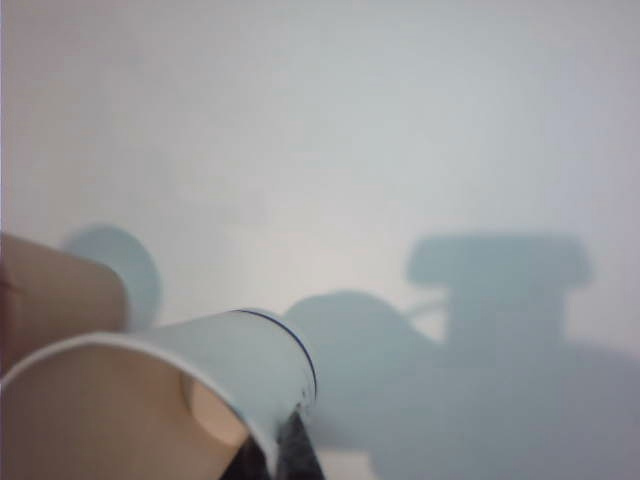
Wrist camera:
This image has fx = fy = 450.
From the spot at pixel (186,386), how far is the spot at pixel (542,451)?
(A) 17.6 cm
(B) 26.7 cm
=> (A)
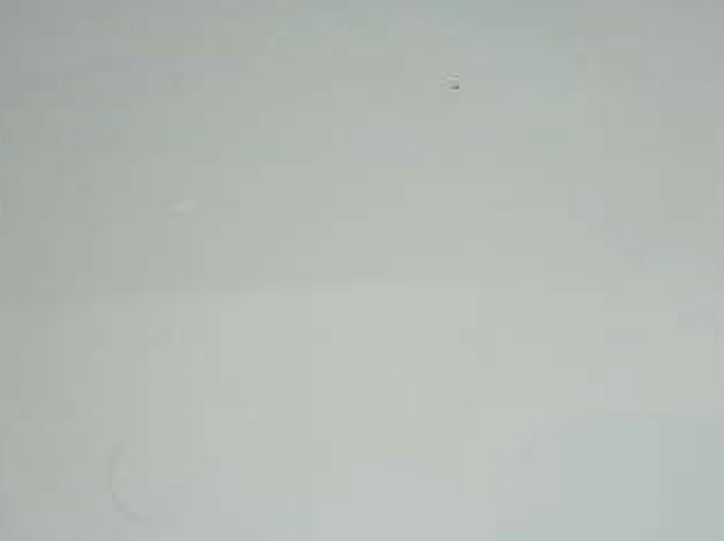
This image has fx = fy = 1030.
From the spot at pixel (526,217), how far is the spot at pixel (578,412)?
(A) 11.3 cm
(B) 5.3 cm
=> (A)
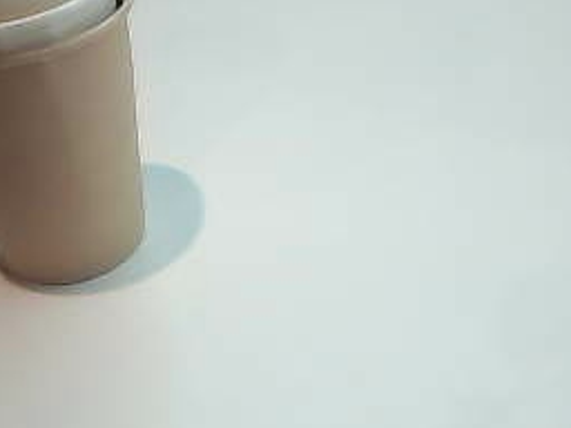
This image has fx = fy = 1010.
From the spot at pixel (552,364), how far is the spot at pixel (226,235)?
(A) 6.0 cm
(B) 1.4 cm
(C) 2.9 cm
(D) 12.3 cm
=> (D)
